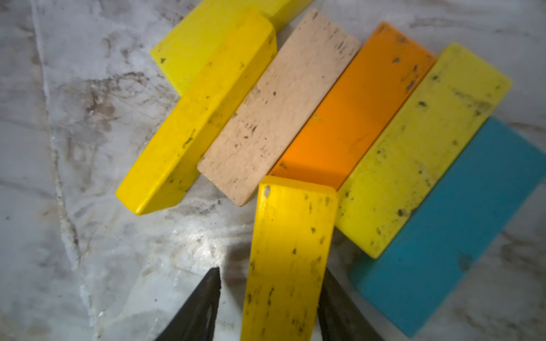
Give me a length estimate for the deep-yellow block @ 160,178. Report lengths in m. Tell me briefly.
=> around 0.089 m
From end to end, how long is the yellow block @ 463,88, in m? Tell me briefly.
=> Best guess, 0.088 m.
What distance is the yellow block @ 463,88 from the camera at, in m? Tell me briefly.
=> Roughly 0.080 m from the viewpoint.
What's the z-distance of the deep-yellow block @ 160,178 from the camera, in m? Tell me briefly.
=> Close to 0.077 m.
